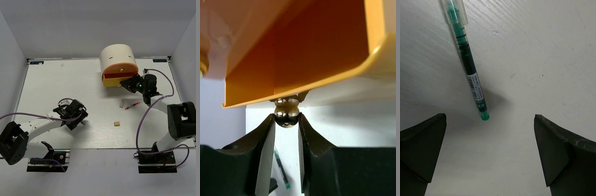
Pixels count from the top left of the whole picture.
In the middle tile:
Tell me the distance from the viewpoint to the yellow drawer at (335, 49). -> 0.169 m
The point at (353, 143): less than 0.1 m from camera? Return a boolean. -> false
Depth estimate for the point at (387, 23), please. -> 0.041 m
Give me the range from the camera to the point at (365, 129). -> 0.227 m
Please report the distance between the lens and the point at (376, 113). -> 0.213 m
Along the viewing direction, how far away is the point at (323, 93)? -> 0.099 m
Tell me the distance from the camera to the point at (262, 71). -> 0.240 m
what is distance of the point at (243, 66) to the camera -> 0.224 m
